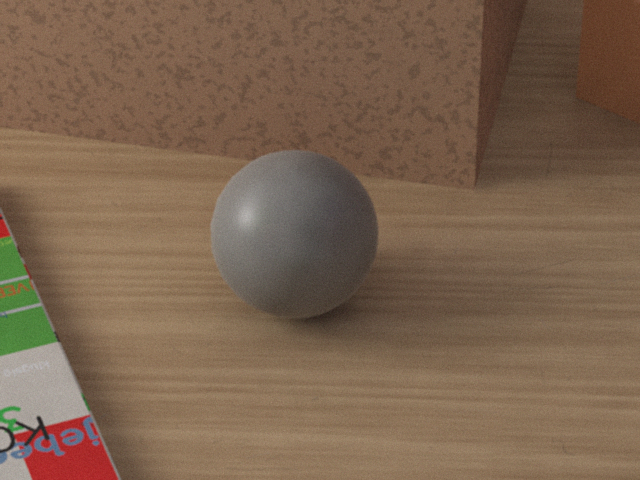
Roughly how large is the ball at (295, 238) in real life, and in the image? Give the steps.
Physical span: about 5.6 cm
Edges: (295, 150), (295, 318)
Span in pixels = 318 - 150 = 168 px
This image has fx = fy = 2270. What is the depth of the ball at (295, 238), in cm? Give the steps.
Depth = focal length * physical span / span in pixels = 2270 * 5.6 / 168 = 75.7 cm
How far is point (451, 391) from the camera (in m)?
0.748
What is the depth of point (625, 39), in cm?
84.5
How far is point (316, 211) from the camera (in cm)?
74.1
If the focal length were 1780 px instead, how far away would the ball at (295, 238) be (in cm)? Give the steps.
Depth = focal length * physical span / span in pixels = 1780 * 5.6 / 168 = 59.3 cm
